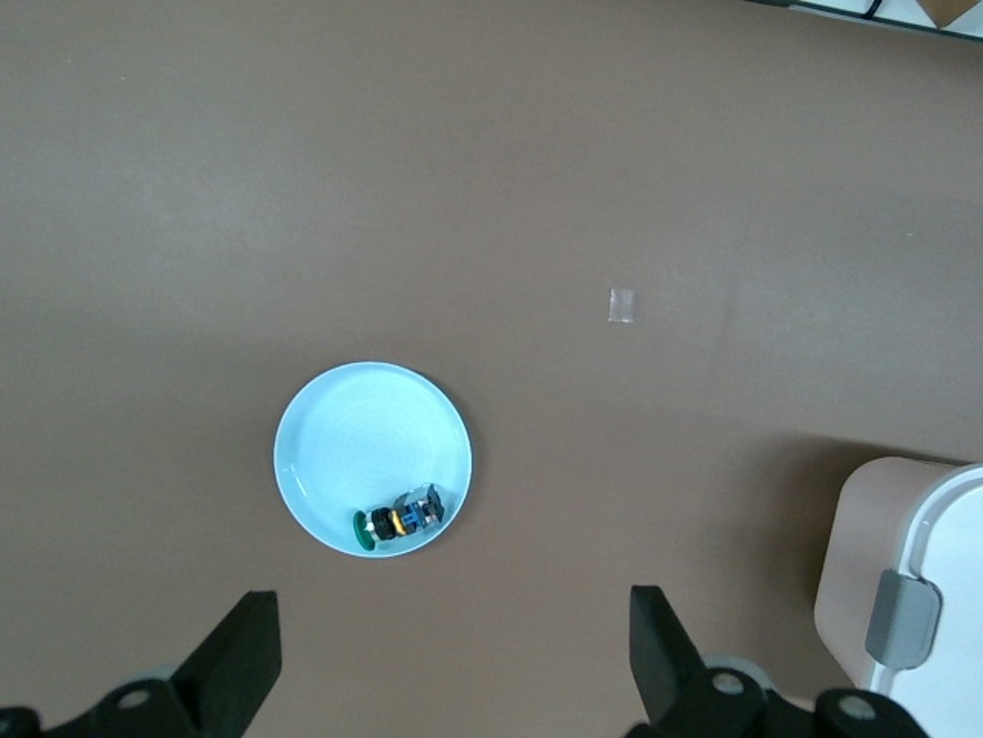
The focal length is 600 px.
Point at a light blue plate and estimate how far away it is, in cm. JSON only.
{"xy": [370, 431], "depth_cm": 56.1}
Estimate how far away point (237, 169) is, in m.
0.547
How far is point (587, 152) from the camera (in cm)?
53.3
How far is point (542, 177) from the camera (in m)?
0.536
